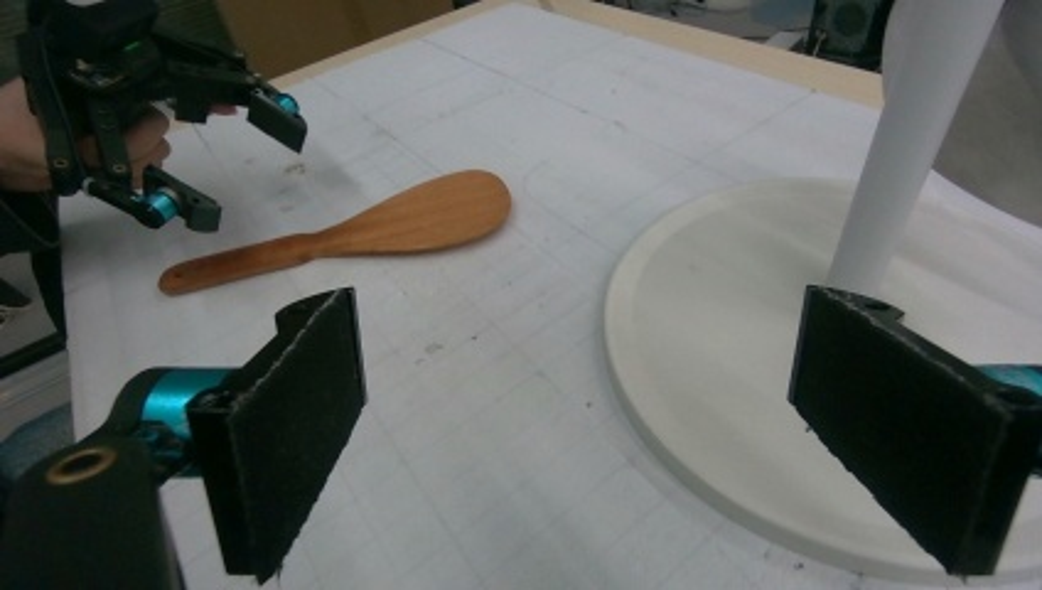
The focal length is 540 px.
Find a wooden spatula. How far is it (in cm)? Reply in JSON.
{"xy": [443, 215], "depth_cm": 33.4}
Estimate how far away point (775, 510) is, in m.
0.18
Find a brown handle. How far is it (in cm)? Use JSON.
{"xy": [283, 251], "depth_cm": 32.9}
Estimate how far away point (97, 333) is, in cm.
31.2
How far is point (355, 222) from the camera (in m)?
0.34
